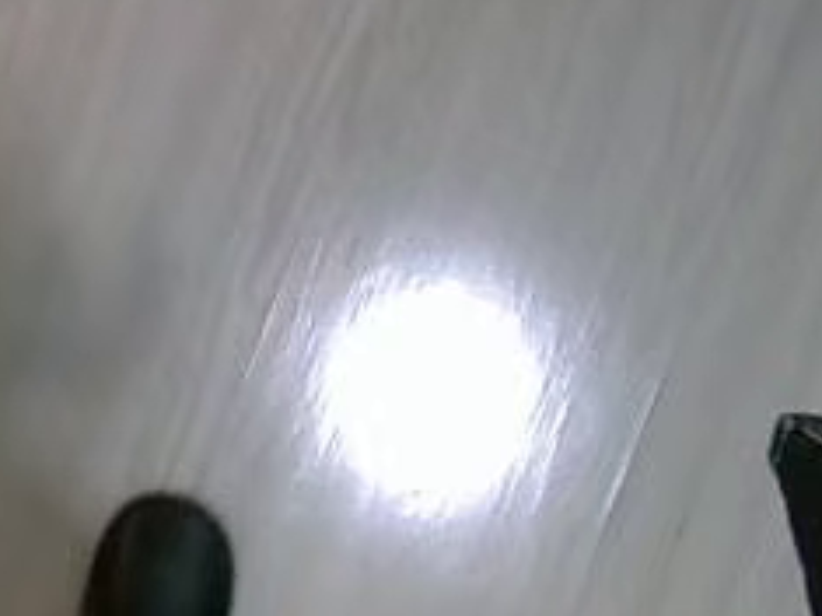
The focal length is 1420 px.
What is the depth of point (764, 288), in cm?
65.0
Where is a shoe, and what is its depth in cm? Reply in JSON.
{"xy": [159, 582], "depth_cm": 62.3}
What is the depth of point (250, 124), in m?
0.658
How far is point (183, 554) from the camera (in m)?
0.633
